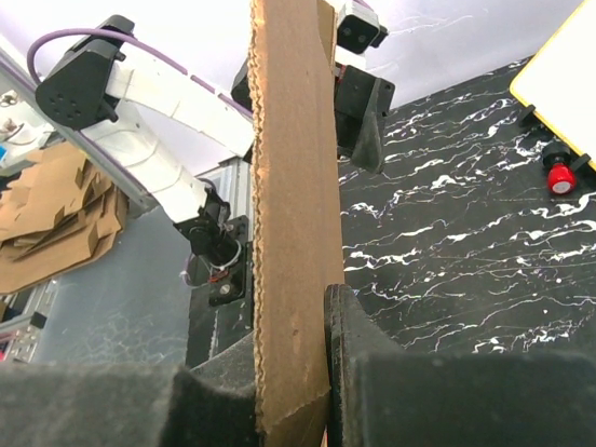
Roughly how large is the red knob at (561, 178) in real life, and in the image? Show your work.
Actual span: about 4.4 cm
Edges: (561, 163), (561, 193)
Apparent span = 193 - 163 = 30 px
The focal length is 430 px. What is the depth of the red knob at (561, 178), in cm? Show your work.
Depth = focal length * actual span / apparent span = 430 * 4.4 / 30 = 63.1 cm
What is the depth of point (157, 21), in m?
0.757
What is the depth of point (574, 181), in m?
0.607
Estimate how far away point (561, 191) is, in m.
0.618
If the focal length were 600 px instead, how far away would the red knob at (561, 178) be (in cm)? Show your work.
Depth = focal length * actual span / apparent span = 600 * 4.4 / 30 = 88.0 cm
